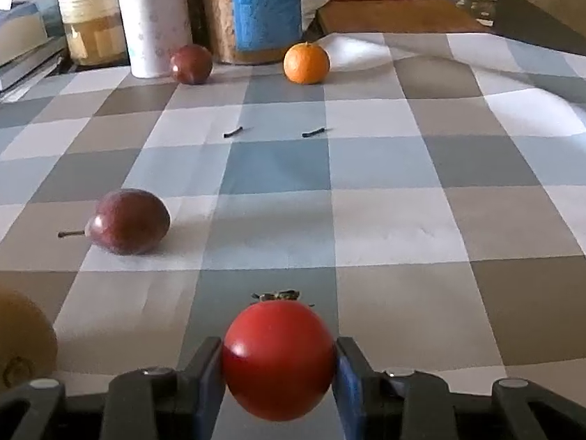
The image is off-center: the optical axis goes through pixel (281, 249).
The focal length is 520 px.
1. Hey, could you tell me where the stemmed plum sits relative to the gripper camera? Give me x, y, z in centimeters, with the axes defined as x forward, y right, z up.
[24.3, -7.4, 0.1]
